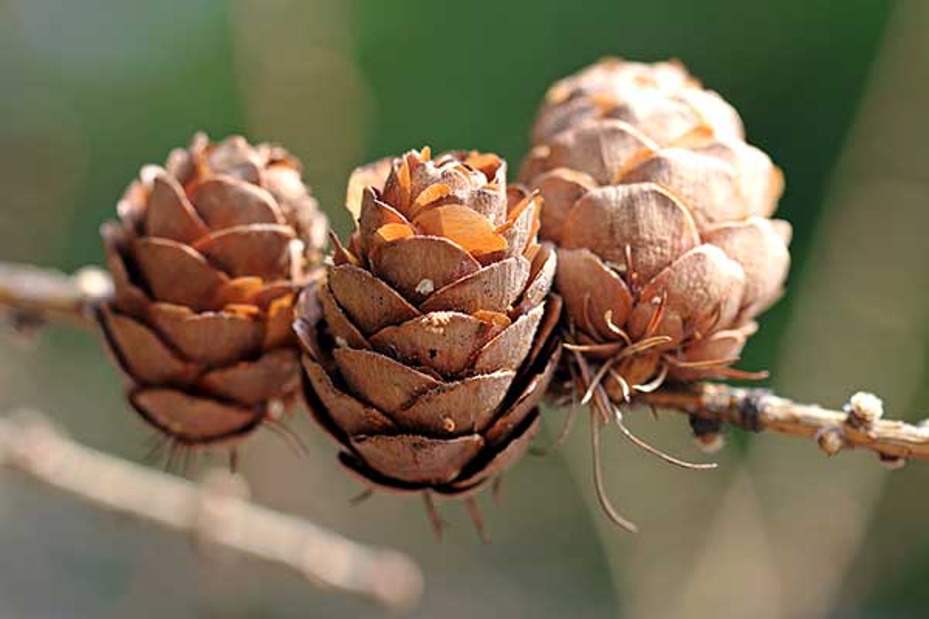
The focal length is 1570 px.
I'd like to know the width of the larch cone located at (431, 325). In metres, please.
0.021 metres.
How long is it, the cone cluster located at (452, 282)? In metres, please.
0.058 metres.
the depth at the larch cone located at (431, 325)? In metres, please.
0.124 metres.
